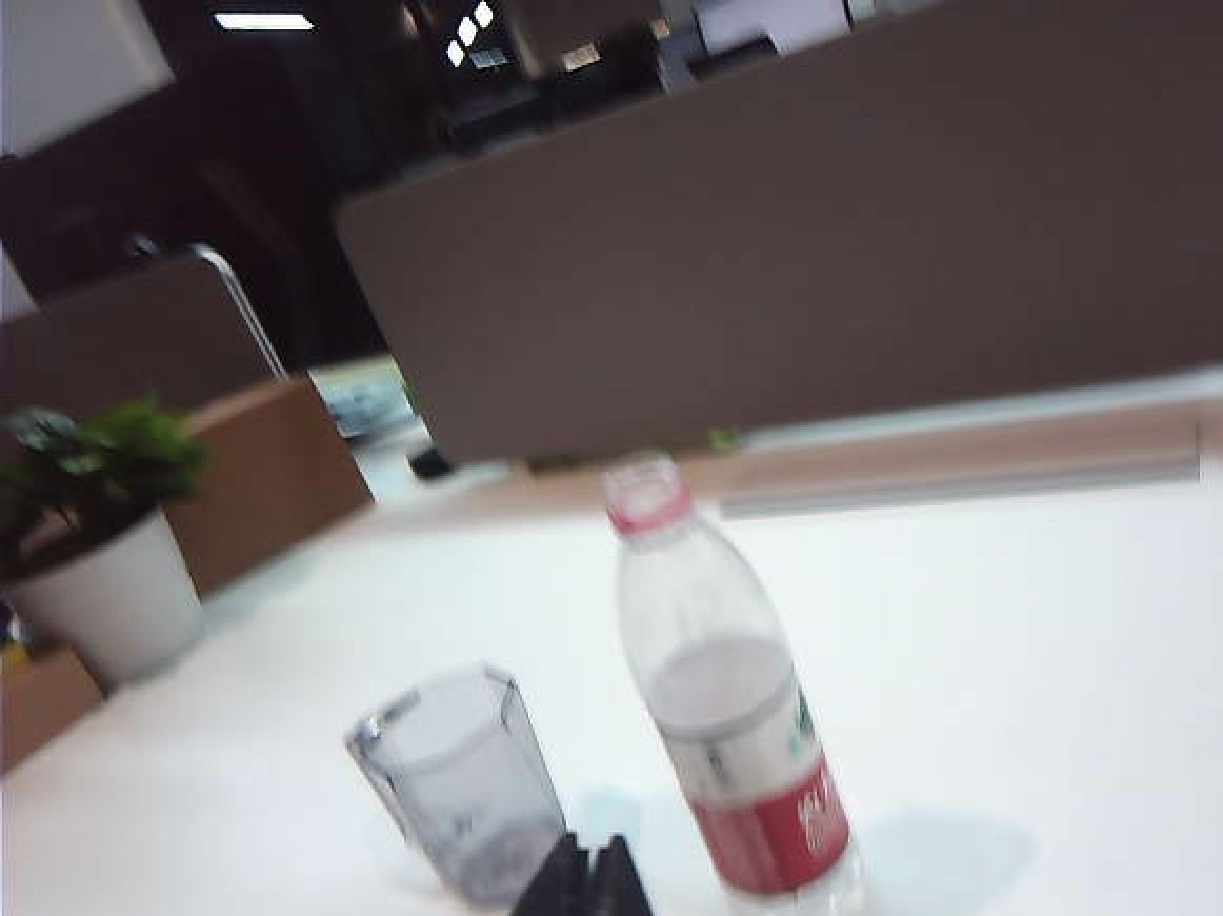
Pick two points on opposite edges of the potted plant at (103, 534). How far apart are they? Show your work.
Real span ≈ 26.0 cm
Opposite edges: (103, 413), (103, 679)
Span in the image = 679 - 413 = 266 px
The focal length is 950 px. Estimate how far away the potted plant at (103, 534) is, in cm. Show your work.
Depth = focal length × real span / span in the image = 950 × 26.0 / 266 = 92.9 cm
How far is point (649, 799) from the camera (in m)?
0.540
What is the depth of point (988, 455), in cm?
78.1
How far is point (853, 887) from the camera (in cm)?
41.9
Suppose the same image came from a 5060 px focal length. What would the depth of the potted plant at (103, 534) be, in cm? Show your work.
Depth = focal length × real span / span in the image = 5060 × 26.0 / 266 = 494.6 cm
